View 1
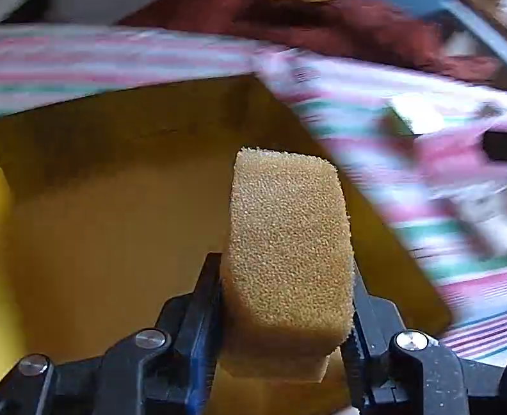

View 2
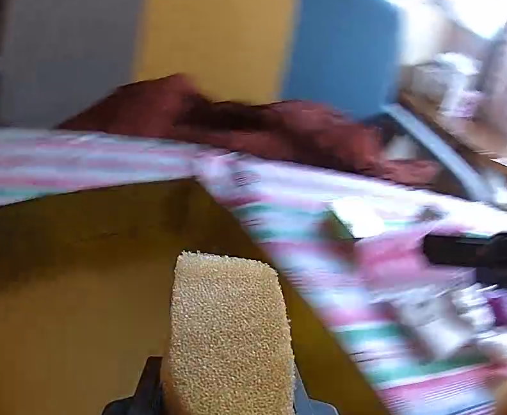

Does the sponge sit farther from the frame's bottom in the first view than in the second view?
Yes

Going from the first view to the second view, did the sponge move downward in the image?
Yes

